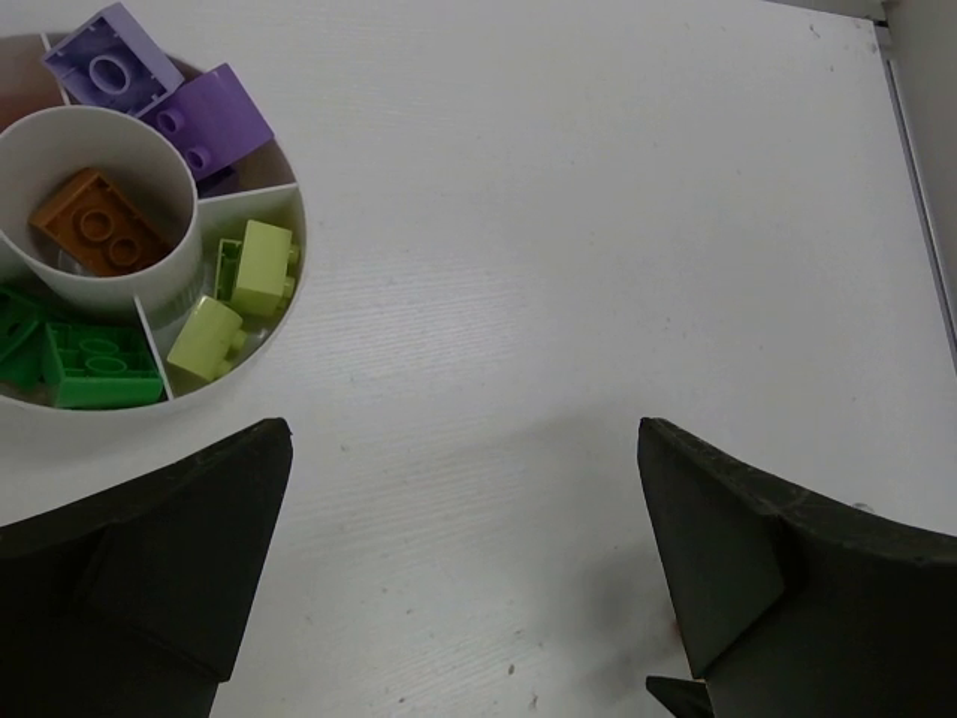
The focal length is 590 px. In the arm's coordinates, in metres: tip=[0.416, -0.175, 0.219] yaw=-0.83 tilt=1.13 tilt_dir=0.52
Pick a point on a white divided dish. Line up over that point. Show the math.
White divided dish: pixel (51, 138)
Going straight down, the gripper lands at: (324, 458)
Gap right in the picture ≈ -0.117 m
Gap up in the picture ≈ 0.104 m
Picture right, in the arm's axes = (cos(yaw), sin(yaw)) = (cos(-0.83), sin(-0.83)) = (0.675, -0.738)
Picture up, in the arm's axes = (-sin(yaw), cos(yaw)) = (0.738, 0.675)
Move = gap right × picture right + gap up × picture up = -0.117 × (0.675, -0.738) + 0.104 × (0.738, 0.675) = (-0.002, 0.157) m
Target = tip + move = (0.416, -0.175) + (-0.002, 0.157) = (0.414, -0.018) m
Length of the move = √((-0.002)² + 0.157²) = 0.157 m
Lined up before moving (within 0.02 m)? 0.157 ≥ 0.02, so no
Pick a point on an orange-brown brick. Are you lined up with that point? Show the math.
Orange-brown brick: pixel (87, 217)
Going straight down, the gripper lands at: (324, 458)
Gap right in the picture ≈ -0.111 m
Gap up in the picture ≈ 0.092 m
Picture right, in the arm's axes = (cos(yaw), sin(yaw)) = (cos(-0.83), sin(-0.83)) = (0.675, -0.738)
Picture up, in the arm's axes = (-sin(yaw), cos(yaw)) = (0.738, 0.675)
Move = gap right × picture right + gap up × picture up = -0.111 × (0.675, -0.738) + 0.092 × (0.738, 0.675) = (-0.007, 0.144) m
Target = tip + move = (0.416, -0.175) + (-0.007, 0.144) = (0.409, -0.031) m
Length of the move = √((-0.007)² + 0.144²) = 0.144 m
Lined up (within 0.02 m)? 0.144 ≥ 0.02, so no
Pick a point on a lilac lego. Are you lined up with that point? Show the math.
Lilac lego: pixel (111, 66)
Going straight down, the gripper lands at: (324, 458)
Gap right in the picture ≈ -0.103 m
Gap up in the picture ≈ 0.140 m
Picture right, in the arm's axes = (cos(yaw), sin(yaw)) = (cos(-0.83), sin(-0.83)) = (0.675, -0.738)
Picture up, in the arm's axes = (-sin(yaw), cos(yaw)) = (0.738, 0.675)
Move = gap right × picture right + gap up × picture up = -0.103 × (0.675, -0.738) + 0.140 × (0.738, 0.675) = (0.034, 0.171) m
Target = tip + move = (0.416, -0.175) + (0.034, 0.171) = (0.450, -0.004) m
Length of the move = √(0.034² + 0.171²) = 0.174 m
Lined up (within 0.02 m)? 0.174 ≥ 0.02, so no
